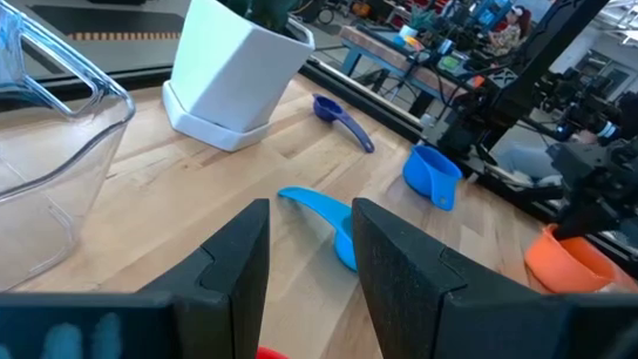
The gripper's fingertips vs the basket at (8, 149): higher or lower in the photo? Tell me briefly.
In the photo, the gripper's fingertips appear lower than the basket at (8, 149).
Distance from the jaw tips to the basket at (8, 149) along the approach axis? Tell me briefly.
17.5 cm along the approach axis.
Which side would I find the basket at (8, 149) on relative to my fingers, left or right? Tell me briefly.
From what I can see, left.
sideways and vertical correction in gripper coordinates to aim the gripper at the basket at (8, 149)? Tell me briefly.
Shift 22.0 cm to the left and 4.2 cm down.
